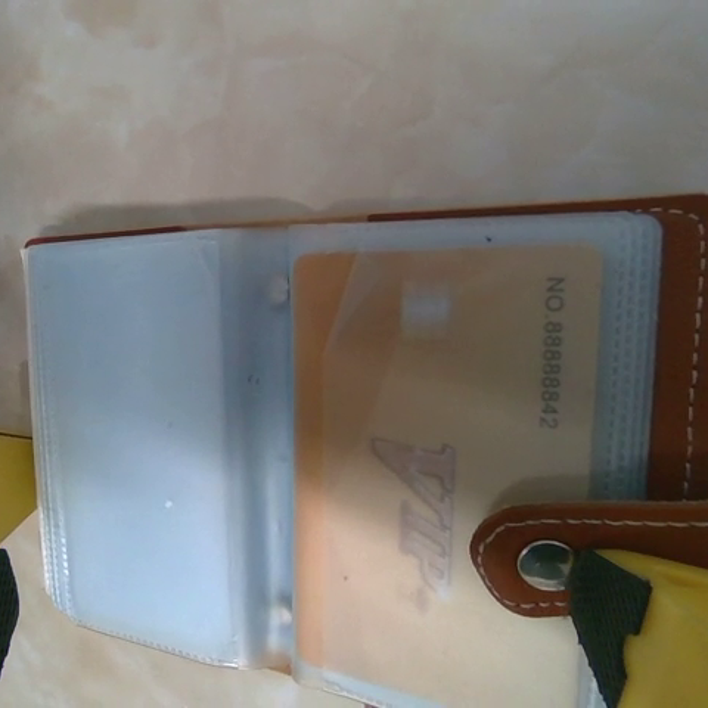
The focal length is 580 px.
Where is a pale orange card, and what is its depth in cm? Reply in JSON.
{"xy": [446, 362], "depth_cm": 10.2}
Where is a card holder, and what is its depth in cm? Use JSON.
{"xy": [183, 480], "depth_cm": 13.0}
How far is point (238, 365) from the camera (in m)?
0.121
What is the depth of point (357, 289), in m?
0.108
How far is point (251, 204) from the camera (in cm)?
12.9
